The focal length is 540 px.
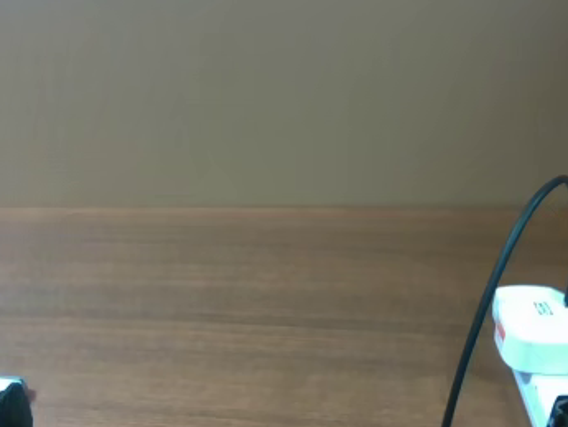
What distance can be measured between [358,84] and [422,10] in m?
0.098

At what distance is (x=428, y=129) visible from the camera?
59.7 centimetres

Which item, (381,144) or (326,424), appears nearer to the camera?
(326,424)

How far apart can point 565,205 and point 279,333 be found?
15.72 inches

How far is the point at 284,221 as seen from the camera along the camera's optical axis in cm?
61.1

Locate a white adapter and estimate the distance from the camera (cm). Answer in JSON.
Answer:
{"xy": [555, 323], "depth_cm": 32.4}

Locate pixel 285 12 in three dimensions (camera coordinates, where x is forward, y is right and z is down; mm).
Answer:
(558, 2, -209)

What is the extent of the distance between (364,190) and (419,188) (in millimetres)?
64

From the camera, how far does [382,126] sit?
600 mm

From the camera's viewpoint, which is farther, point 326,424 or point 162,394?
point 162,394

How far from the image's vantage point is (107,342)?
1.387ft

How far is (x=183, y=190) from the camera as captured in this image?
0.658 m

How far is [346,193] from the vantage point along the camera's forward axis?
0.639 meters

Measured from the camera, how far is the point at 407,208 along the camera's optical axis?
24.79 inches

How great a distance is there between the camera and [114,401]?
0.362 metres

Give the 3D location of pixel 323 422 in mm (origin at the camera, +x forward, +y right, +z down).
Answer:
(336, 25, 133)

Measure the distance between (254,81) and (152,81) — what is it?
116 mm
